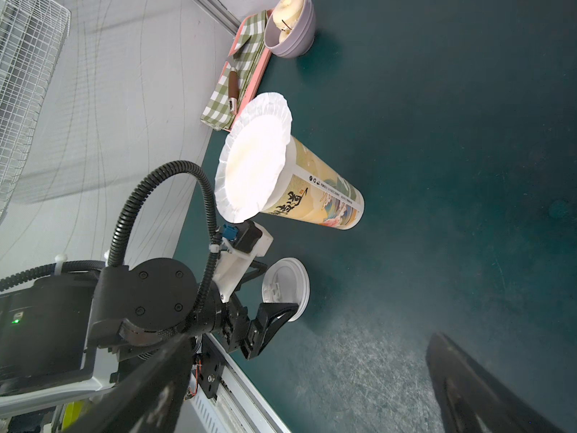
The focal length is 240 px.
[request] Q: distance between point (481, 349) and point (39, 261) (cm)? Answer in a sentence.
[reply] Point (481, 349) and point (39, 261) sit about 86.5 cm from each other.
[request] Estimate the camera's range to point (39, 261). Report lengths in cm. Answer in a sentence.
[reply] Relative to the camera, point (39, 261) sits at a depth of 61.1 cm.
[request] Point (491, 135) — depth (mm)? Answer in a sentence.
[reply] Along the camera's viewing axis, point (491, 135) is 250 mm out.
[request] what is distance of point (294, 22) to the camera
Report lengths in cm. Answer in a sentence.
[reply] From the viewpoint of this photo, point (294, 22) is 44.4 cm away.
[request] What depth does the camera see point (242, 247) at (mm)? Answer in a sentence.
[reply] From where the picture was taken, point (242, 247) is about 300 mm away.
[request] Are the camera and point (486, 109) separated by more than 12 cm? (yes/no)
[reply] Yes
